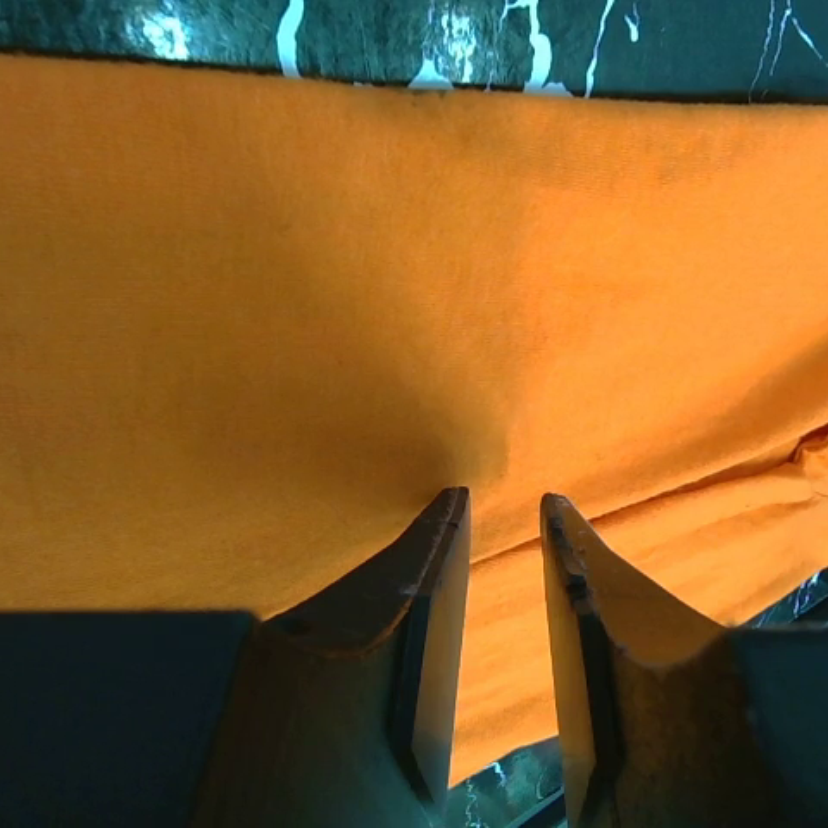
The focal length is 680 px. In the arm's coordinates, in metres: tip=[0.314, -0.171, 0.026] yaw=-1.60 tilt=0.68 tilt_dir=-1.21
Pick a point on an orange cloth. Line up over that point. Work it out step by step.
Orange cloth: at (266, 309)
Where the gripper would land: (483, 487)
Error right in the picture: about -0.039 m
Error up in the picture: about 0.056 m
Picture right, in the arm's axes = (cos(yaw), sin(yaw)) = (cos(-1.60), sin(-1.60)) = (-0.029, -1.000)
Picture up, in the arm's axes = (-sin(yaw), cos(yaw)) = (1.000, -0.029)
Move = error right * picture right + error up * picture up = -0.039 * (-0.029, -1.000) + 0.056 * (1.000, -0.029) = (0.057, 0.037) m
Goal = tip + move = (0.314, -0.171) + (0.057, 0.037) = (0.371, -0.134) m
Distance to move = sqrt(0.057^2 + 0.037^2) = 0.068 m
Lined up to begin with (within 0.02 m)? 0.068 >= 0.02, so no
